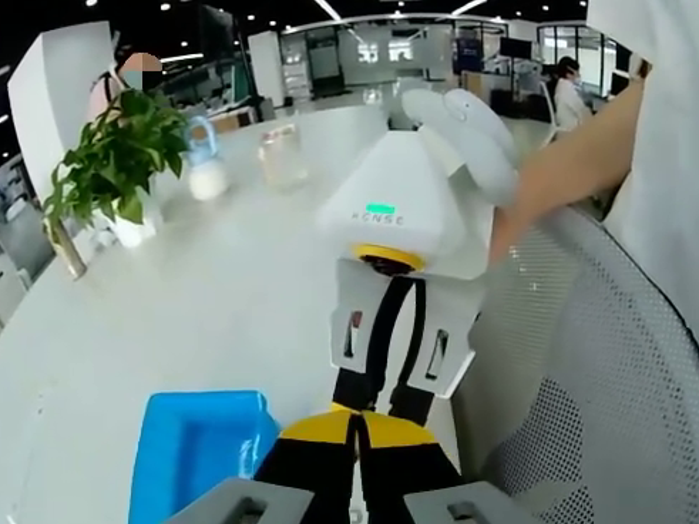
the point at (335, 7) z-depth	4.01 m
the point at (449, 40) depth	4.35 m
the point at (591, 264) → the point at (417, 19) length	6.13 m
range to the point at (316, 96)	5.26 m
